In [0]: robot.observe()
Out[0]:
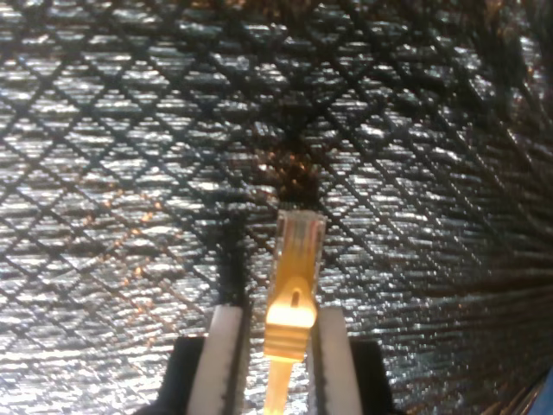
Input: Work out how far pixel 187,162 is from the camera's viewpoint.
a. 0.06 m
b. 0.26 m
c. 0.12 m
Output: c
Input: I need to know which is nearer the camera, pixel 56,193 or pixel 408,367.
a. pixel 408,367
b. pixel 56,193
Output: b
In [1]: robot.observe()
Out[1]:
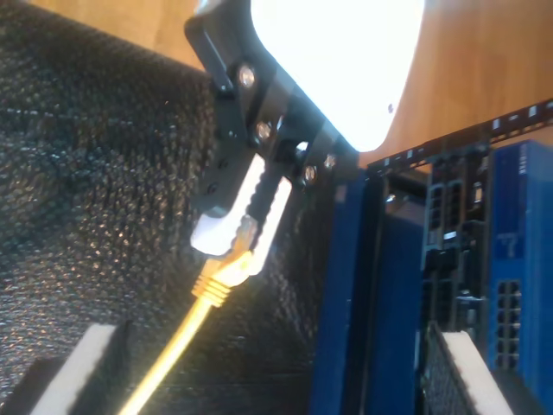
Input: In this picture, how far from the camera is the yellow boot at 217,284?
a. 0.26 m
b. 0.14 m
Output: a
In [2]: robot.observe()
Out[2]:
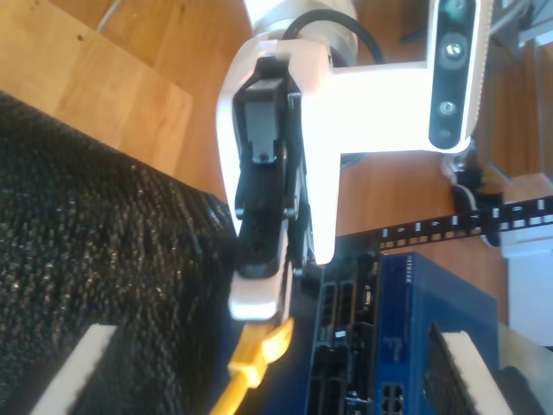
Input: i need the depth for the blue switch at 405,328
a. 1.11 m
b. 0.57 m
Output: b
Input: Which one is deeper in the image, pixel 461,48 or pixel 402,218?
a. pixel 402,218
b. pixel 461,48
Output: a
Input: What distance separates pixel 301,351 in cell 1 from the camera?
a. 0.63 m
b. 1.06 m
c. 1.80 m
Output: a
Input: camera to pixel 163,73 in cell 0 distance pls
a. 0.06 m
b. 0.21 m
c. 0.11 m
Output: c
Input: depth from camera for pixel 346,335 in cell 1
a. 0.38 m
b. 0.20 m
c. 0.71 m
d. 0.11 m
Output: c
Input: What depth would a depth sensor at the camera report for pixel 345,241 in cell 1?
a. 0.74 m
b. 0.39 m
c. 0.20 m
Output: a
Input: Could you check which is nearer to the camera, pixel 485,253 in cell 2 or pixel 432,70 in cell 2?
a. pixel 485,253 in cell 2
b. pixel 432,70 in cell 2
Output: b
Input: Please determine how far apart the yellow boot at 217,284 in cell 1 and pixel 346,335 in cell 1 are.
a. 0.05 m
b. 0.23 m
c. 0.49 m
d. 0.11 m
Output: c
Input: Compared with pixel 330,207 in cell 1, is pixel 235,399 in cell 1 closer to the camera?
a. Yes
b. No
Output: a
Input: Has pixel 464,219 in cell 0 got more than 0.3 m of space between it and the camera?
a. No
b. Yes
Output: a
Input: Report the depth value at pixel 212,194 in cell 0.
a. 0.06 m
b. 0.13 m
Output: b
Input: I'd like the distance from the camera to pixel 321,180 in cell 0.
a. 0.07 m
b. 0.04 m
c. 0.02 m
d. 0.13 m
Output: d
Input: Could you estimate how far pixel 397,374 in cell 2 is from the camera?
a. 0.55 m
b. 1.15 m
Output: a
